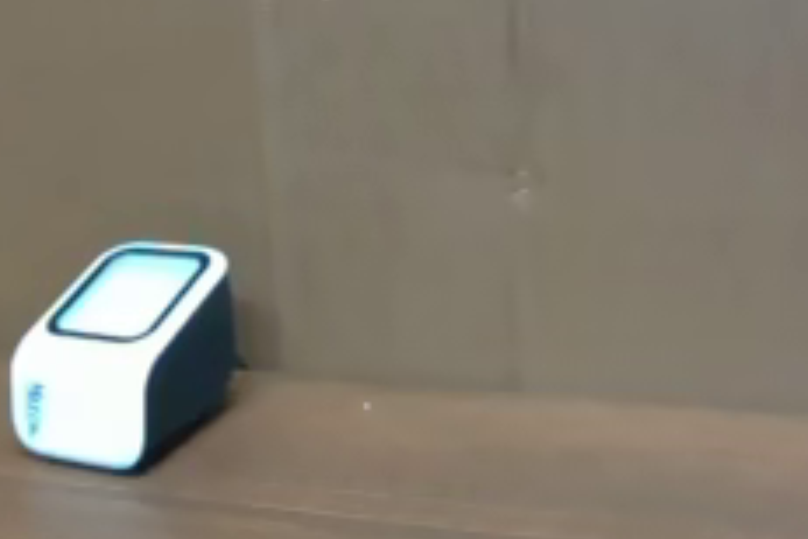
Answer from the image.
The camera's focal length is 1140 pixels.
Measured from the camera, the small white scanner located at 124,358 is 58.4 cm away.
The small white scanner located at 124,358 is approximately 12.8 cm in width.
